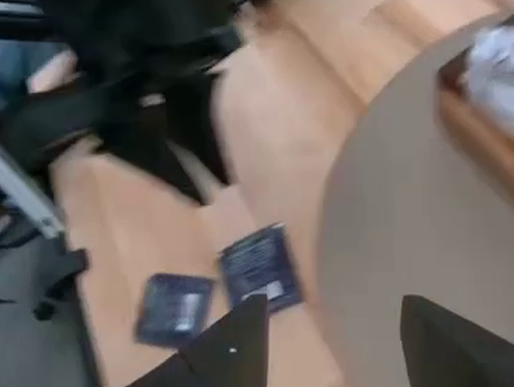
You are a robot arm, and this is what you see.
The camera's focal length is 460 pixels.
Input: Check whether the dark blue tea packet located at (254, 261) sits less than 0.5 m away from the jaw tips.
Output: Yes.
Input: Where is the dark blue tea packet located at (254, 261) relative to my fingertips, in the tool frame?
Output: Left 0.046 m, down 0.100 m and forward 0.261 m.
